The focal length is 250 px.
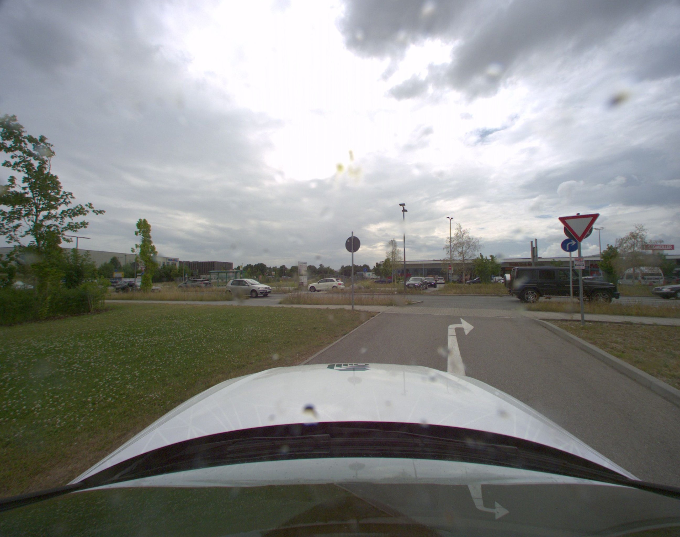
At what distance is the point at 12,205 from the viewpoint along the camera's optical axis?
27.5ft

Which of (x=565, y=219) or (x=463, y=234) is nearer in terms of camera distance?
(x=565, y=219)

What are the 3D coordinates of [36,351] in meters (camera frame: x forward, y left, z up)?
(4.59, 5.56, -1.50)

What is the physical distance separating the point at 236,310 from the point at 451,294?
14705 mm

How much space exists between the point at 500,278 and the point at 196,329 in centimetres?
1540

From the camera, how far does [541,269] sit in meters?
13.7

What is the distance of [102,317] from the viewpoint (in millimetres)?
8230

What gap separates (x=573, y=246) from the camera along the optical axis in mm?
10741

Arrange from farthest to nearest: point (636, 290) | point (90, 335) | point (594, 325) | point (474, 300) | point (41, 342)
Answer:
point (636, 290) → point (474, 300) → point (594, 325) → point (90, 335) → point (41, 342)

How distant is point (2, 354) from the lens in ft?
14.4

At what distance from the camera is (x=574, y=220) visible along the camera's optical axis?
6.89 meters

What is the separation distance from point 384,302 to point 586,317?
7.27 m

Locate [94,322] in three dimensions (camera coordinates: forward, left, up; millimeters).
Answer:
(7352, 7224, -1594)

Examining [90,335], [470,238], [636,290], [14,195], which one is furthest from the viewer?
[470,238]

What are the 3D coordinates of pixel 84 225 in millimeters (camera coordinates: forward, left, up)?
(10328, 10564, 1662)

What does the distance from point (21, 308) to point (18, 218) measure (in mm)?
3291

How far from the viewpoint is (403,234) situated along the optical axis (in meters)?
20.9

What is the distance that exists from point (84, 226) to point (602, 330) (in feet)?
58.0

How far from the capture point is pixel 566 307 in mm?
9938

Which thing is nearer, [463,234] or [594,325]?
[594,325]

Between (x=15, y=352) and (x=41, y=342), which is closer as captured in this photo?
(x=15, y=352)

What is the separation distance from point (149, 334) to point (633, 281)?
3585 cm

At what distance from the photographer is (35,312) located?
7.95 meters
